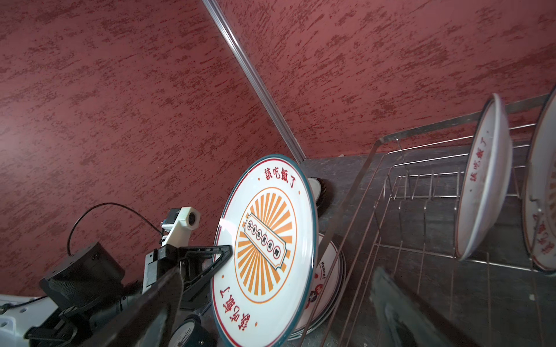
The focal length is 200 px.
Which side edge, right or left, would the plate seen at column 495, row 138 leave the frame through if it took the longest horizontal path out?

Left

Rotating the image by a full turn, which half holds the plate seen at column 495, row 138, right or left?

Right

